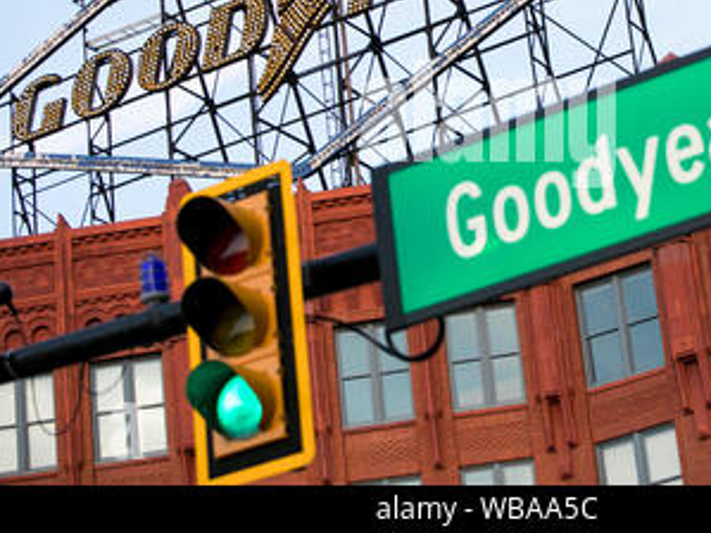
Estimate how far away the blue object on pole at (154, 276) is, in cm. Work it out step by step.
Opposite edges: (151, 254), (155, 303)
Real size ≈ 24.3 cm
Size in pixels = √((155 - 151)² + (303 - 254)²) = 49 px
Focal length ≈ 2080 px
Distance from the camera = focal length × real size / size in pixels = 2080 × 24.3 / 49 = 1031.5 cm
